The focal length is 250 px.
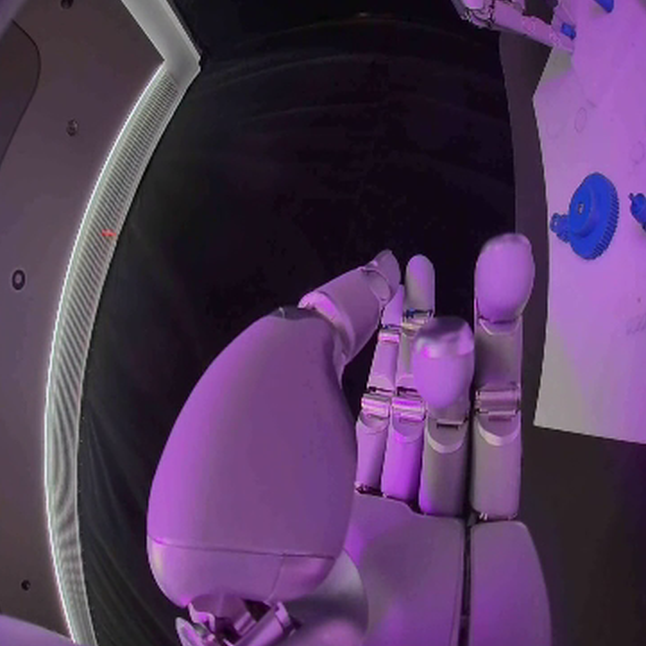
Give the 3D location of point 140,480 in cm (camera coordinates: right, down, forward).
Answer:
(-73.5, 47.8, 73.2)

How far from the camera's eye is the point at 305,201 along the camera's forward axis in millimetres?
736

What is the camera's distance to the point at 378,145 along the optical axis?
2.310ft

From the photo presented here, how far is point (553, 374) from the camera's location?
17.0 cm

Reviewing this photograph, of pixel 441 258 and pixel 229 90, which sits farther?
pixel 229 90

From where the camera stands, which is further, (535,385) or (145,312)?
(145,312)

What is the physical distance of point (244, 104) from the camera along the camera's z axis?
0.969 meters

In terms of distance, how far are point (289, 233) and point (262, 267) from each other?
0.378ft

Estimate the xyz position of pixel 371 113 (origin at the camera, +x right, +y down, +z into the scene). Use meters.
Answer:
(0.160, -0.591, 0.740)

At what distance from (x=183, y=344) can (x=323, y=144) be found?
0.727 metres

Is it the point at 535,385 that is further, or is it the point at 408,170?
the point at 408,170

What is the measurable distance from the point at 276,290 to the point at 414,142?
1.866ft

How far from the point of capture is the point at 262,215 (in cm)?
77.6

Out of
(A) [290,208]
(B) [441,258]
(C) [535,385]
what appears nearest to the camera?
(C) [535,385]

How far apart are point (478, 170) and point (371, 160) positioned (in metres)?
0.329

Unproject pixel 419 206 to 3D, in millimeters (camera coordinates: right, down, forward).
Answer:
(264, -263, 624)

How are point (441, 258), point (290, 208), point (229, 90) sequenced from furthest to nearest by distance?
point (229, 90) > point (290, 208) > point (441, 258)

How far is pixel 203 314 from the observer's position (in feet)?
2.532

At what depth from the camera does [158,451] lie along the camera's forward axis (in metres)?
0.723

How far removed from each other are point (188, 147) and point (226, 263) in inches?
28.32

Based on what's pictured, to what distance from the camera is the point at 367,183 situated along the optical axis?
26.98 inches

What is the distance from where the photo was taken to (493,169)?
0.584 m

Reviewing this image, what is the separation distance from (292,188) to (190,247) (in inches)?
17.20
